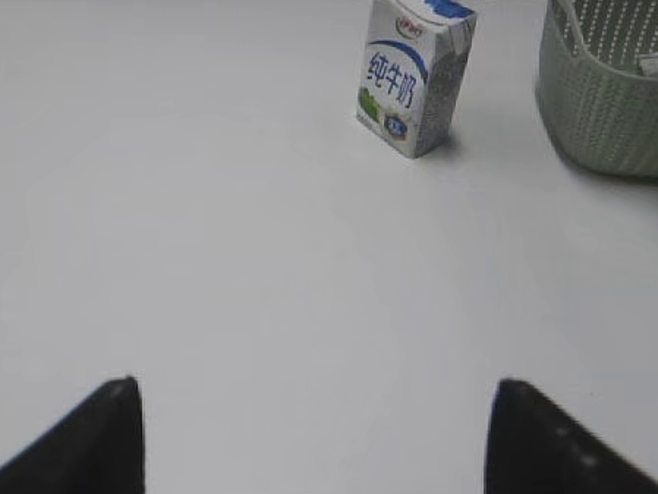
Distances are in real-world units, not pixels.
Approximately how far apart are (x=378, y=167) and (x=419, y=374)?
0.175 meters

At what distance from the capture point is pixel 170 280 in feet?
1.446

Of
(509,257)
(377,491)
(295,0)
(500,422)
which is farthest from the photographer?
(295,0)

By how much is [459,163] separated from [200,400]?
263mm

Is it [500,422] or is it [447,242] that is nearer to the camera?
[500,422]

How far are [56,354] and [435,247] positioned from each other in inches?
9.56

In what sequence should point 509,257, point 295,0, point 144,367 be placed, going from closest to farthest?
point 144,367 → point 509,257 → point 295,0

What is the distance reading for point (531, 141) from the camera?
55.4 centimetres

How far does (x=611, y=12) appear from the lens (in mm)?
580

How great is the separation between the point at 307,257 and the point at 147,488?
17.3 cm

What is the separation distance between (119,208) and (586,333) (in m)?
0.306

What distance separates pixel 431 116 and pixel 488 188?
0.214ft

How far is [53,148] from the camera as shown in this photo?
515 millimetres

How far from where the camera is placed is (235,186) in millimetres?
501

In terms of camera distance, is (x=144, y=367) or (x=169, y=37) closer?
(x=144, y=367)

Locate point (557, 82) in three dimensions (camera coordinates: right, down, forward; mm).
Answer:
(164, -118, 527)

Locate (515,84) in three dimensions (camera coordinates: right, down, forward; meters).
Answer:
(0.154, -0.135, 0.603)

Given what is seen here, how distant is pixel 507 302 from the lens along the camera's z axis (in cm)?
44.6

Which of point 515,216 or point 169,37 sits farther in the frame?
point 169,37

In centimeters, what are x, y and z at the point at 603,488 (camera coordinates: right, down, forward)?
(3.2, 2.8, 8.6)

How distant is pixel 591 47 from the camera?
603mm

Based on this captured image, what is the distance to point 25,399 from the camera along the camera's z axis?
380 millimetres

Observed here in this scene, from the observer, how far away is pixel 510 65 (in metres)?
0.623
